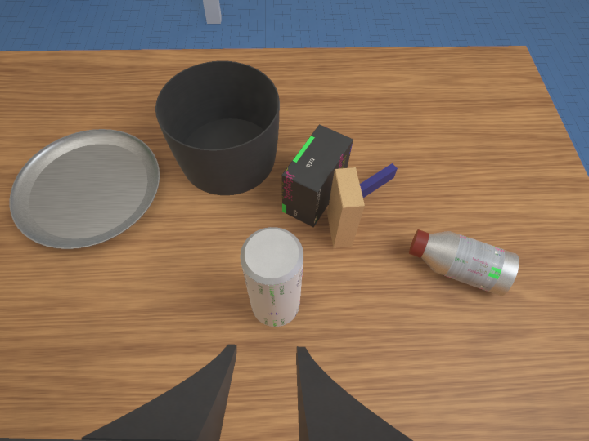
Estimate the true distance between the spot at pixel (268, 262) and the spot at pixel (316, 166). 0.16 meters
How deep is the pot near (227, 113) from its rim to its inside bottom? 0.09 meters
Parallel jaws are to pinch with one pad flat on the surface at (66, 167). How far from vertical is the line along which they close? 0 deg
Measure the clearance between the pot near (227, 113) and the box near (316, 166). 0.04 meters
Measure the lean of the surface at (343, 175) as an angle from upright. 90 deg
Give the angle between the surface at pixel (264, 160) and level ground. 85 deg
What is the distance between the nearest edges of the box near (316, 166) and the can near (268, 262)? 0.08 meters
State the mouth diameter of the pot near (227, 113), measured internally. 0.14 meters
